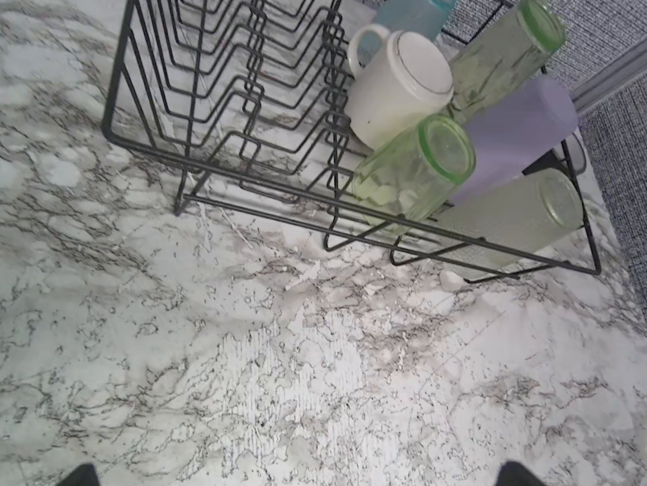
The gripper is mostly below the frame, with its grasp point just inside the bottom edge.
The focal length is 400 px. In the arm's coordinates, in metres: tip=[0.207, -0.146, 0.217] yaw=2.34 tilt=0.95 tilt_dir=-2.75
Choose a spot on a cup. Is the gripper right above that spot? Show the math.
Cup: pixel (405, 87)
Where the gripper would land: (145, 452)
Error right in the picture ≈ 0.167 m
Error up in the picture ≈ 0.274 m
Picture right, in the arm's axes = (cos(yaw), sin(yaw)) = (cos(2.34), sin(2.34)) = (-0.696, 0.718)
Picture up, in the arm's axes = (-sin(yaw), cos(yaw)) = (-0.718, -0.696)
Move = error right × picture right + error up × picture up = 0.167 × (-0.696, 0.718) + 0.274 × (-0.718, -0.696) = (-0.313, -0.071) m
New position = tip + move = (0.207, -0.146) + (-0.313, -0.071) = (-0.106, -0.217) m
Distance to move = √((-0.313)² + (-0.071)²) = 0.321 m
Lined up (within 0.02 m)? 0.321 ≥ 0.02, so no
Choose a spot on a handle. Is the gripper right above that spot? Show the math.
Handle: pixel (373, 28)
Where the gripper would land: (145, 452)
Error right in the picture ≈ 0.156 m
Error up in the picture ≈ 0.360 m
Picture right, in the arm's axes = (cos(yaw), sin(yaw)) = (cos(2.34), sin(2.34)) = (-0.696, 0.718)
Picture up, in the arm's axes = (-sin(yaw), cos(yaw)) = (-0.718, -0.696)
Move = error right × picture right + error up × picture up = 0.156 × (-0.696, 0.718) + 0.360 × (-0.718, -0.696) = (-0.367, -0.139) m
New position = tip + move = (0.207, -0.146) + (-0.367, -0.139) = (-0.160, -0.285) m
Distance to move = √((-0.367)² + (-0.139)²) = 0.392 m
Lined up (within 0.02 m)? 0.392 ≥ 0.02, so no
